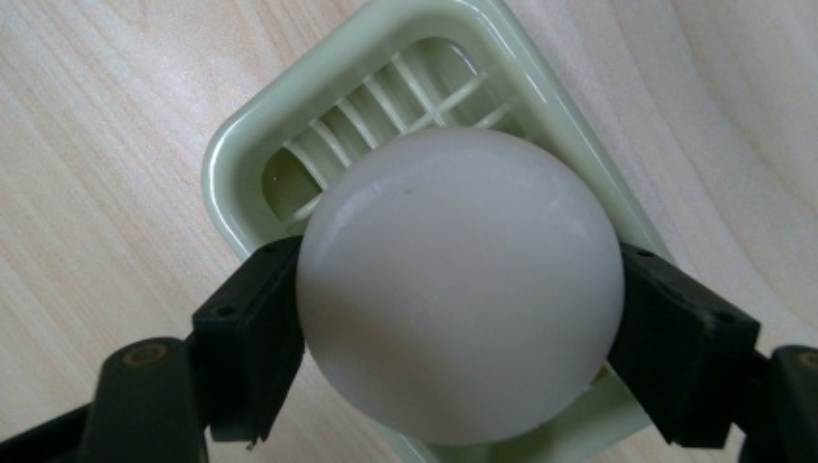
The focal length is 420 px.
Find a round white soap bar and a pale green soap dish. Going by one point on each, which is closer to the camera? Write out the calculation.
Round white soap bar: pixel (462, 292), depth ≈ 7.3 cm
Pale green soap dish: pixel (431, 62), depth ≈ 10.3 cm
Comparison: 7.3 < 10.3
Closer: round white soap bar
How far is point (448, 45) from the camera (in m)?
0.103
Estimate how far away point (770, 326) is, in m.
0.128
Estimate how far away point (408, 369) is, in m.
0.076
